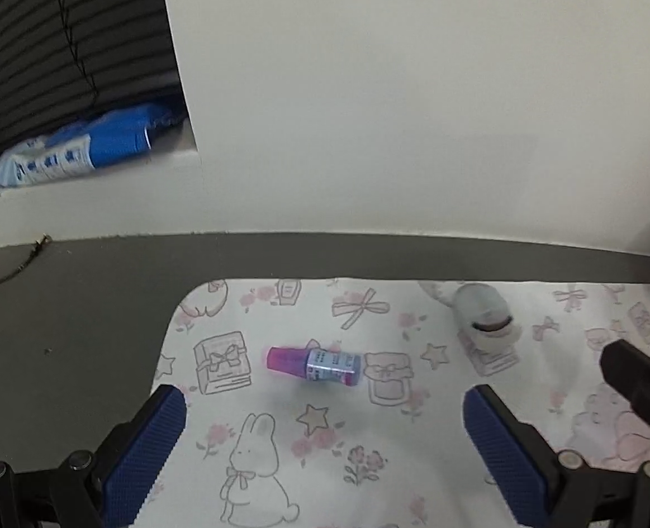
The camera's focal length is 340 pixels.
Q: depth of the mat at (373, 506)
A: 15.5 cm
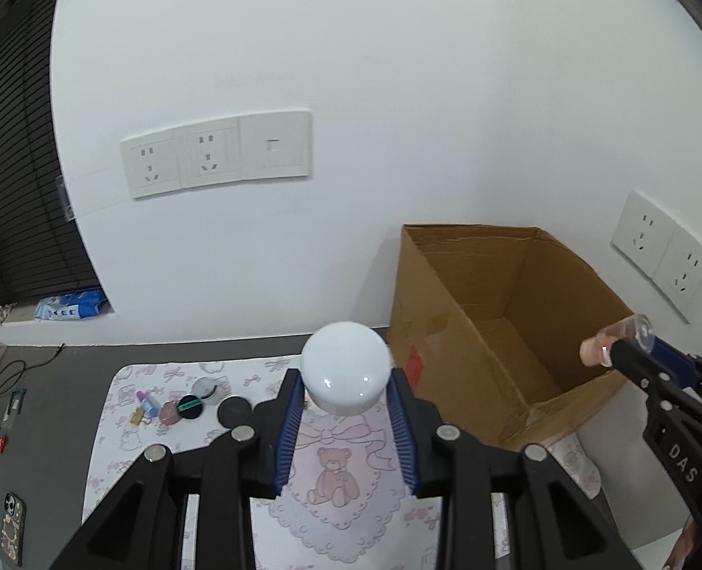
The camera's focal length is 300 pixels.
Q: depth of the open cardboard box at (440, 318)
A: 30.5 cm
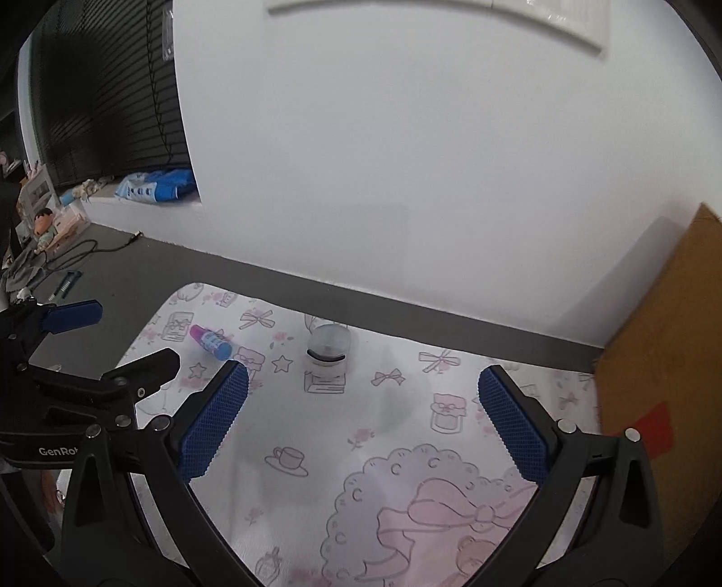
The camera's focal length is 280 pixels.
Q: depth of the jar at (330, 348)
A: 24.5 cm
